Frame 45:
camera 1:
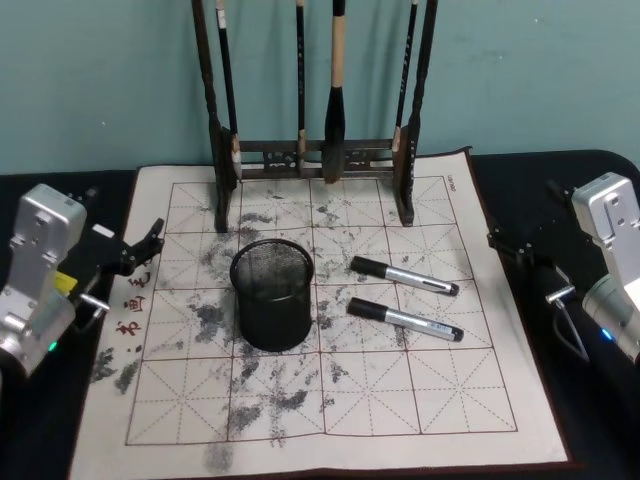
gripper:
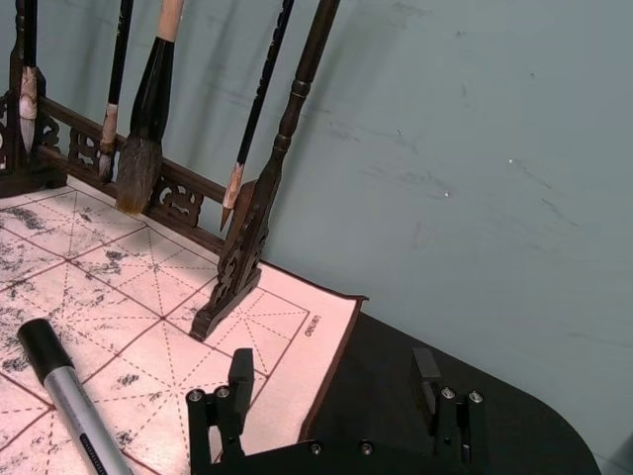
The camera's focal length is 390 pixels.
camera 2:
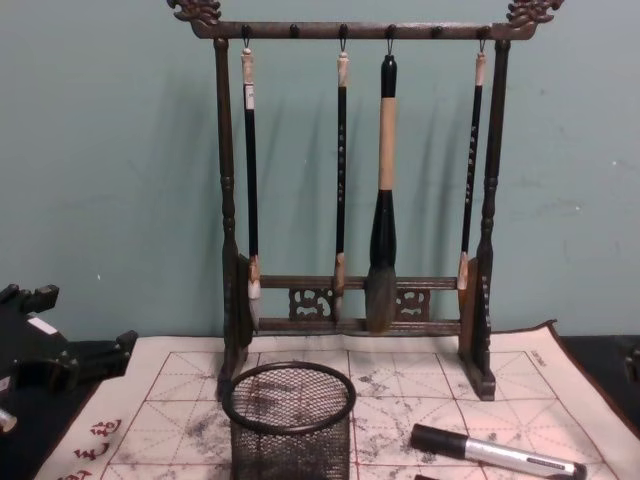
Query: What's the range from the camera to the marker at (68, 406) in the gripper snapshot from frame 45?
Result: 22.3 centimetres
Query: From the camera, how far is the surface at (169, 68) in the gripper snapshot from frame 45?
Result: 28.7 centimetres
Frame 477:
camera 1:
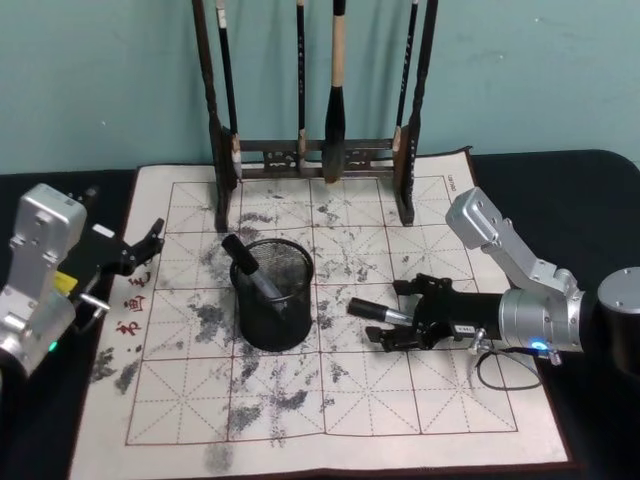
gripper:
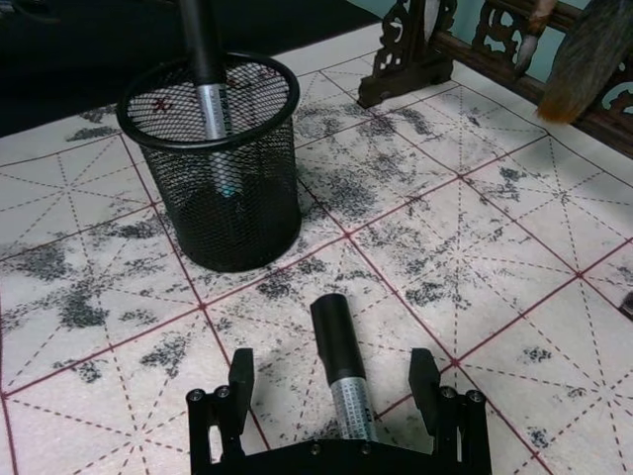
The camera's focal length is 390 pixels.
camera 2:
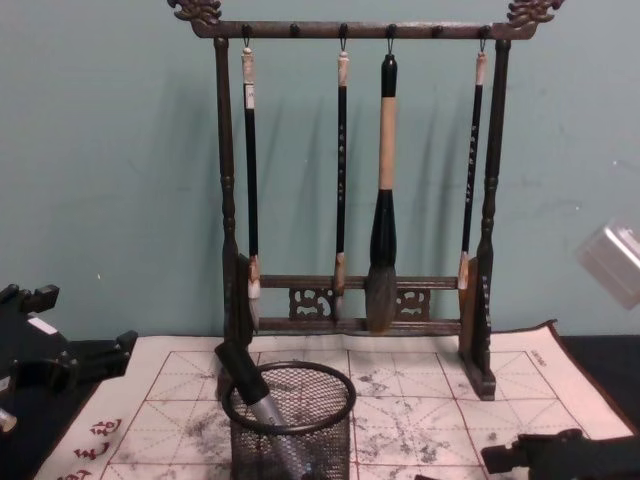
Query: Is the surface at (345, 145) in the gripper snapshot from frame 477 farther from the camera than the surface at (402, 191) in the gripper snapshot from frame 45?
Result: nope
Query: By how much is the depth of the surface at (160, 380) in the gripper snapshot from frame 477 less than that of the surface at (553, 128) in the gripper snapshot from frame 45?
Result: 14.0 centimetres
